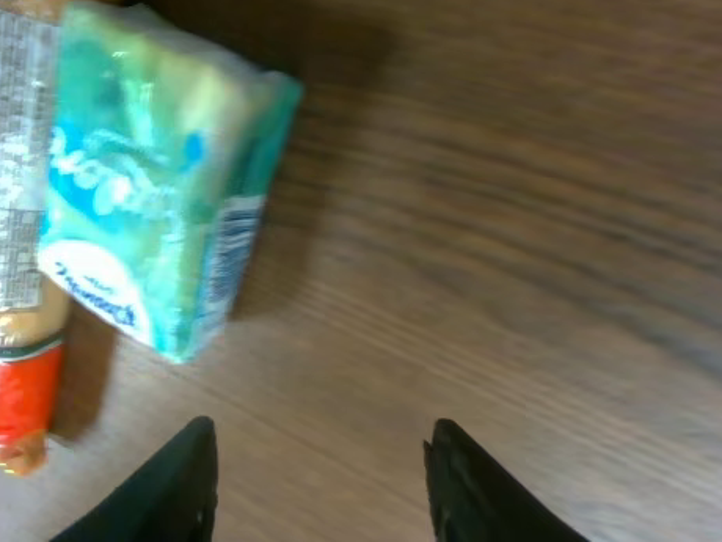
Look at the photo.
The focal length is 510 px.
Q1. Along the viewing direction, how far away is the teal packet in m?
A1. 0.109 m

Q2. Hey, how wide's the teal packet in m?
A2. 0.052 m

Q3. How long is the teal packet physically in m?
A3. 0.074 m

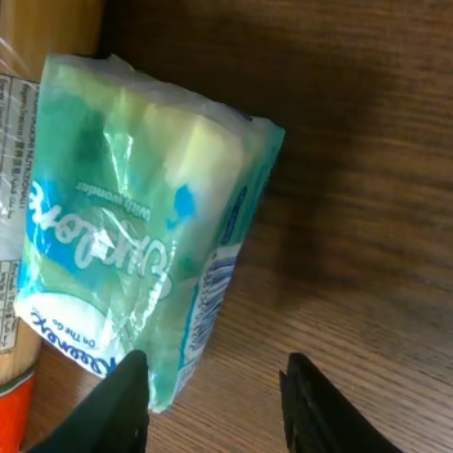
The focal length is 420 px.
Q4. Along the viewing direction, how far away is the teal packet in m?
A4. 0.085 m

